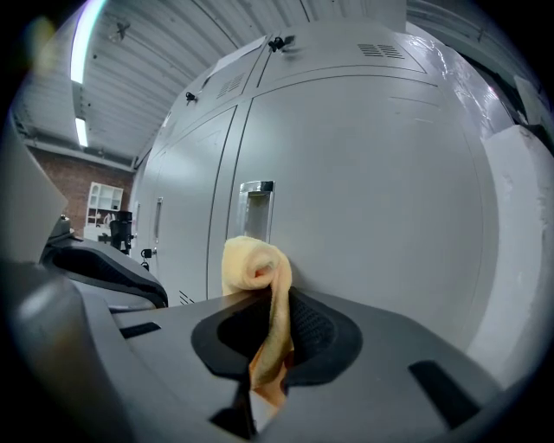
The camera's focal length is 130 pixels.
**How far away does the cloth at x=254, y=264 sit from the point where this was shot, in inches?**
That's 3.5 in.

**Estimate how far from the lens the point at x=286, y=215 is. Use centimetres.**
11.5 cm, roughly.

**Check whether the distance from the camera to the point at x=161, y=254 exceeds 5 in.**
yes

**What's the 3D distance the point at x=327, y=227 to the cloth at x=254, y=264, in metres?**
0.061 m

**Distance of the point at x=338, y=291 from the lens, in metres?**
The depth is 0.091 m.

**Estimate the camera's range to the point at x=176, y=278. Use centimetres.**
19.5 cm, roughly.

